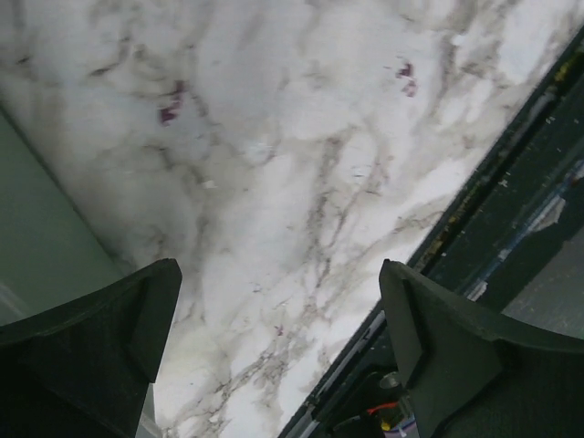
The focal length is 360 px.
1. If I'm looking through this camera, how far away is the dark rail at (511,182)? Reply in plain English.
279 mm or so.
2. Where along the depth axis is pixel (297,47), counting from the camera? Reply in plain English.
The camera is 184 mm from pixel (297,47).
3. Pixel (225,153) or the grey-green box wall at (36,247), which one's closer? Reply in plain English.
The grey-green box wall at (36,247) is closest.
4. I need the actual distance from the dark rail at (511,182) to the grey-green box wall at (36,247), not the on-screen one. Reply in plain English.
Just about 313 mm.
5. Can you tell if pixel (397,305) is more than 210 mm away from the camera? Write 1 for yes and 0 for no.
0
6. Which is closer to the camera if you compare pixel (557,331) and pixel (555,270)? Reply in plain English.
It looks like pixel (555,270) is nearer.
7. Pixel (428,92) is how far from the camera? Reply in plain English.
It's 216 mm away.
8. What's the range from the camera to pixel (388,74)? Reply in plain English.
About 204 mm from the camera.
